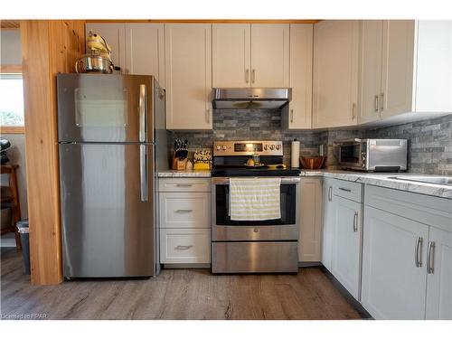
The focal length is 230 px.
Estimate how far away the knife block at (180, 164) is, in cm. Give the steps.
Edges: (171, 162), (187, 162)
Actual span ≈ 15.9 cm
Apparent span = 187 - 171 = 16 px
Depth = focal length · actual span / apparent span = 230 · 15.9 / 16 = 228.6 cm
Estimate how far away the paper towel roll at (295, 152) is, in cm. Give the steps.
Edges: (295, 139), (294, 168)
Actual span ≈ 31.2 cm
Apparent span = √((295 - 294)² + (168 - 139)²) = 29 px
Depth = focal length · actual span / apparent span = 230 · 31.2 / 29 = 247.4 cm
